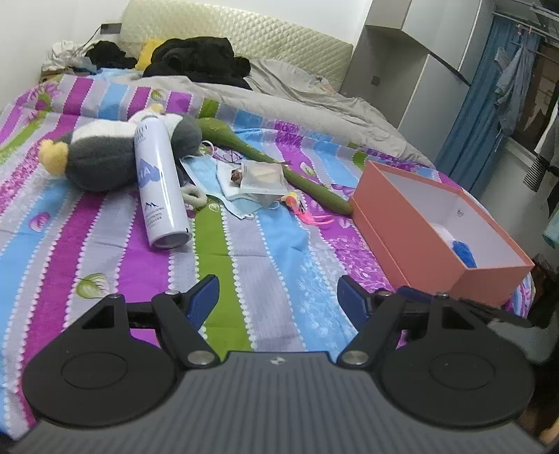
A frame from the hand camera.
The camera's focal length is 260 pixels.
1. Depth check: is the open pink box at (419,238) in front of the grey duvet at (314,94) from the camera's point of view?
Yes.
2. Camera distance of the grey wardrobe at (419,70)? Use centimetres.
169.8
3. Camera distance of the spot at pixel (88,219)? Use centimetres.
32.2
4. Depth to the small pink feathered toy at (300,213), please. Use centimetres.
49.1
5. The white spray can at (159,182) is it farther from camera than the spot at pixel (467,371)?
Yes.
